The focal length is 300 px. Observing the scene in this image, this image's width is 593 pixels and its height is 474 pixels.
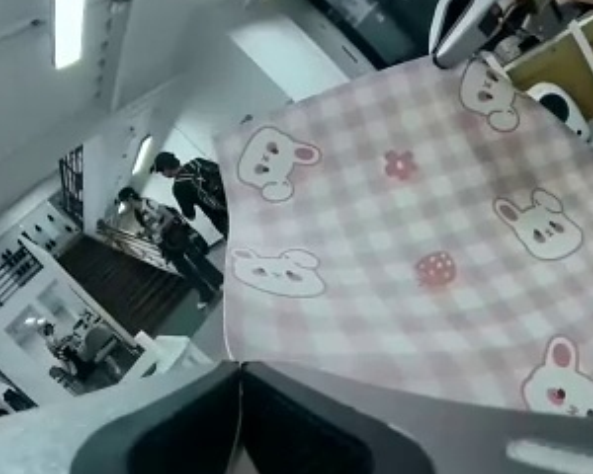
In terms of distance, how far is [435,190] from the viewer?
303 mm

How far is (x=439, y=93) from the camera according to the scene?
310 mm

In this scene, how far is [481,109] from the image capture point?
0.30 m

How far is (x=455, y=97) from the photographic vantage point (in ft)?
1.01
